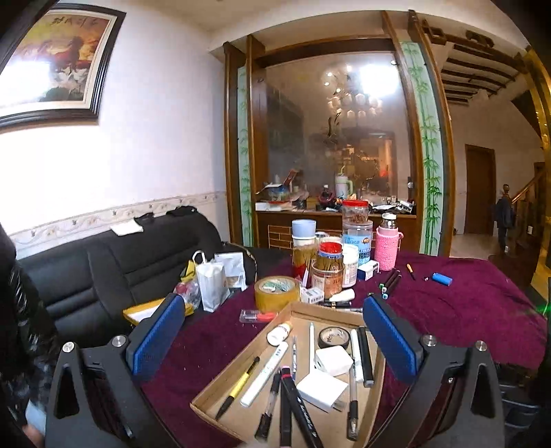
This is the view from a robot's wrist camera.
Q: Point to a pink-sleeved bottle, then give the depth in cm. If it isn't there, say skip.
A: (386, 244), 60.7 cm
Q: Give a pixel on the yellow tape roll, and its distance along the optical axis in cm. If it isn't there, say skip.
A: (276, 293), 44.9 cm
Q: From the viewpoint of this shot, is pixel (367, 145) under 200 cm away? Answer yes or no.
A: yes
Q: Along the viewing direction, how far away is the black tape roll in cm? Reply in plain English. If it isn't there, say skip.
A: The distance from the camera to the black tape roll is 35.0 cm.
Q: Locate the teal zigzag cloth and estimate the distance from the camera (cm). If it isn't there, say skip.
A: skip
